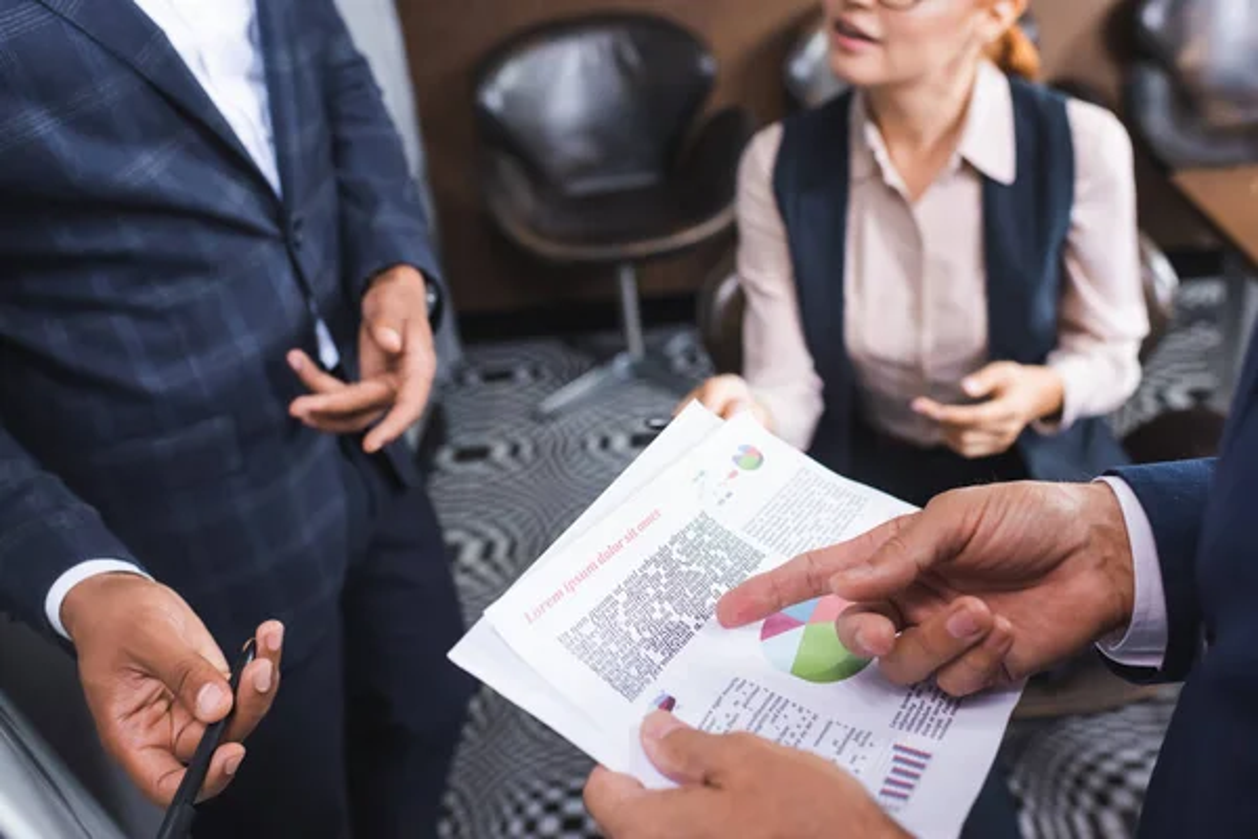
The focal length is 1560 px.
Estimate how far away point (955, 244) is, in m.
1.559
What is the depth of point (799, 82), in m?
3.083
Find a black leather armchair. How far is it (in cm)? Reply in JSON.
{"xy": [606, 158], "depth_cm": 315.5}
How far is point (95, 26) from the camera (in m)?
1.174
